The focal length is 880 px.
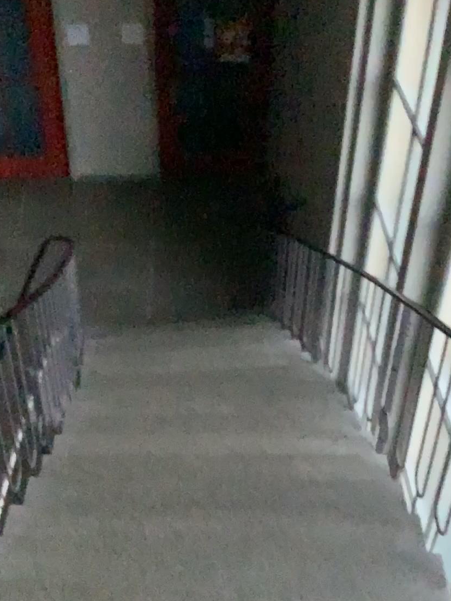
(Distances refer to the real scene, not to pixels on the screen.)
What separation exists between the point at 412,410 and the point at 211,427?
1096 mm

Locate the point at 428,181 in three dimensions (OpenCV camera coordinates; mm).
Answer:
(991, -576, 4376)

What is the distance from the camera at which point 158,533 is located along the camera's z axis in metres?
3.18

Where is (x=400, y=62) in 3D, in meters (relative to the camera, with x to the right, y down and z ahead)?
(0.96, -1.30, 4.96)

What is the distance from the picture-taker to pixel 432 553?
3.23 metres

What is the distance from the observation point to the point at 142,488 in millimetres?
3628

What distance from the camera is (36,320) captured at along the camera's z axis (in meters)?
4.20

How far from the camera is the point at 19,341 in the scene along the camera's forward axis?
380 centimetres

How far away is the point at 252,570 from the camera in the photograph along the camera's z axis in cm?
290

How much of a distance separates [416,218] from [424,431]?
1.09 meters

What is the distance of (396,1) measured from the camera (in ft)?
16.6

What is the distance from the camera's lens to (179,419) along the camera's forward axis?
15.1 feet

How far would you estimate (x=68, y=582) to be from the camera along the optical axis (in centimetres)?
274

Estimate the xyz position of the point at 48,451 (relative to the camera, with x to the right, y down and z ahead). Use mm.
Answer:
(-828, 706, 4025)
